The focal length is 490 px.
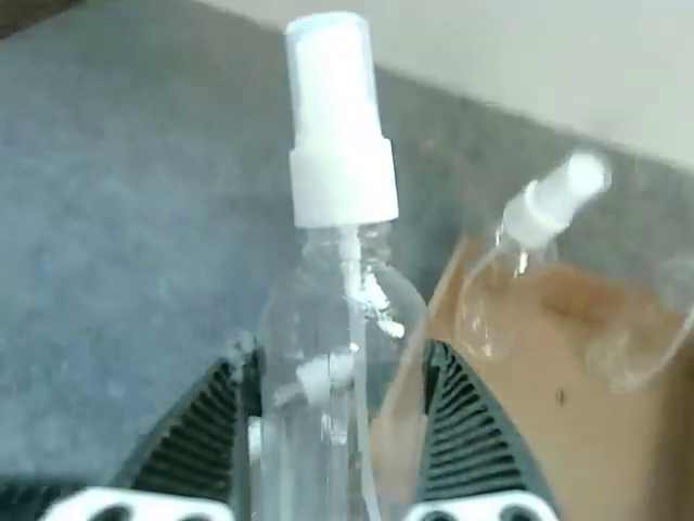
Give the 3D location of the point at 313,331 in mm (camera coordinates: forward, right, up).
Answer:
(107, -10, -16)

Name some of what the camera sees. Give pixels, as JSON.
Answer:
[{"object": "clear bottle", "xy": [331, 347]}]

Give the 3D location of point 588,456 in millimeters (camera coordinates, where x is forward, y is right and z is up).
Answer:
(254, 118, -101)

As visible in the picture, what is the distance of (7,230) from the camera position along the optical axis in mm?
359

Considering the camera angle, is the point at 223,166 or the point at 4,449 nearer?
the point at 4,449

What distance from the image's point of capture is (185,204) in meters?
0.366

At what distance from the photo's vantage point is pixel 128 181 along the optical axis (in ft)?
1.254

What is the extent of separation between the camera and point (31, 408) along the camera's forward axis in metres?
0.281

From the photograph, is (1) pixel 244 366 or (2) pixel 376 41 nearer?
(1) pixel 244 366

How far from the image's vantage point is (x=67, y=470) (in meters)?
0.261

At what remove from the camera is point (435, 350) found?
11.4cm

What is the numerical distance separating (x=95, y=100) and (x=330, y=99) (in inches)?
16.85

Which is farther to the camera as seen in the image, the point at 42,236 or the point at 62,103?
the point at 62,103

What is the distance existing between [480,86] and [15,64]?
1.484ft

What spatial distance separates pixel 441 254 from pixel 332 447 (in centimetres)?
23.3

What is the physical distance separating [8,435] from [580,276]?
334mm

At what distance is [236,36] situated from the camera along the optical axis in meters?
0.495

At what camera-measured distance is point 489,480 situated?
0.080 metres
